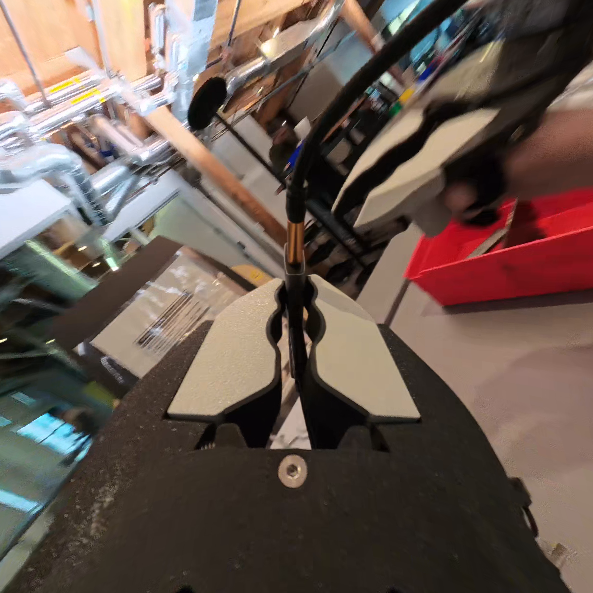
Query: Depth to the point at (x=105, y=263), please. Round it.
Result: I'd say 14 ft.
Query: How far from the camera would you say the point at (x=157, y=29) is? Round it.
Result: Looks like 7 ft.
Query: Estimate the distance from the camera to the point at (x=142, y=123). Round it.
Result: 10 ft, roughly.
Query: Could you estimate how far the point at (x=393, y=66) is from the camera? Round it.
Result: The depth is 16 ft.
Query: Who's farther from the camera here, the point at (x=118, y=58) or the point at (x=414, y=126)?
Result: The point at (x=118, y=58) is farther.
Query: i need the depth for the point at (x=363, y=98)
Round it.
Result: 9 ft from the camera.
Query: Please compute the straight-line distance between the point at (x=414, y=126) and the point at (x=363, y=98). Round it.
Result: ~11 ft
